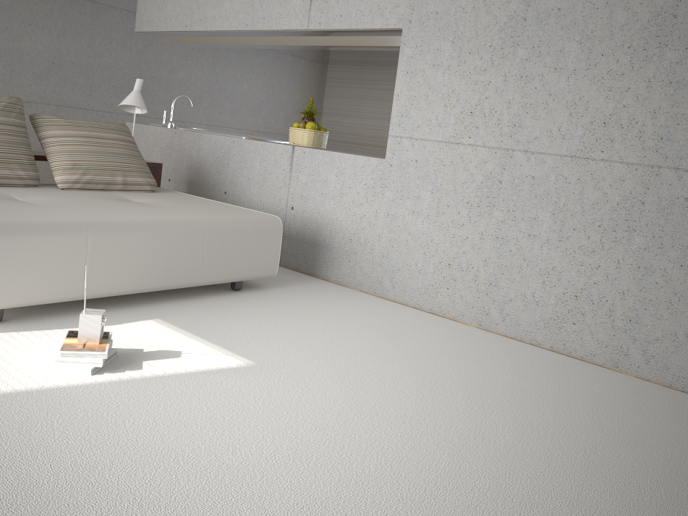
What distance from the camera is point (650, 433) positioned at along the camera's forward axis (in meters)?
2.89

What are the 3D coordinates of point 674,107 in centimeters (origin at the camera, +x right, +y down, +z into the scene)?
(181, -82, 342)

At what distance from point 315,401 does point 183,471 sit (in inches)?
30.5

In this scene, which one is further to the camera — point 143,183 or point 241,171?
point 241,171

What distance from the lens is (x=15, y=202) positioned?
368 centimetres

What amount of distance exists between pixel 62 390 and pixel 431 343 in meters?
2.03

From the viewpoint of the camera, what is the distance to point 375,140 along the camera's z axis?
9737 millimetres

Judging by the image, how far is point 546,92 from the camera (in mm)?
3864

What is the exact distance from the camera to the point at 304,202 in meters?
5.20

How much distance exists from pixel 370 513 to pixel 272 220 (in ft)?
8.87

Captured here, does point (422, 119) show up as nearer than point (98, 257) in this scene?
No

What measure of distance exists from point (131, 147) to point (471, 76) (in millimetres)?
2652

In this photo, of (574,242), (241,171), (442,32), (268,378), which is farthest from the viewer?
(241,171)

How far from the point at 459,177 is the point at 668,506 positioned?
2469 millimetres

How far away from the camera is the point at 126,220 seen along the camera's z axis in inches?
141

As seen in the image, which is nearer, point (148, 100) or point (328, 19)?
point (328, 19)

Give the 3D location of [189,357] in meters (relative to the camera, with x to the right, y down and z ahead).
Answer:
(-0.73, 0.47, 3.09)

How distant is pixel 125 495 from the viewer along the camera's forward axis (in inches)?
76.4

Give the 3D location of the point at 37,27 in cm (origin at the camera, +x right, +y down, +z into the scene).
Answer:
(-328, -246, 669)

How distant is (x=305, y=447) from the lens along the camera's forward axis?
7.74ft

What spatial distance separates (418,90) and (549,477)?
2868 mm

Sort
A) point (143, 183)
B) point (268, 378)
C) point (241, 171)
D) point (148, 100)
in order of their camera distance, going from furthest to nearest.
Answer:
point (148, 100) → point (241, 171) → point (143, 183) → point (268, 378)

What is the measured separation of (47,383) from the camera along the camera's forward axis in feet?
8.55
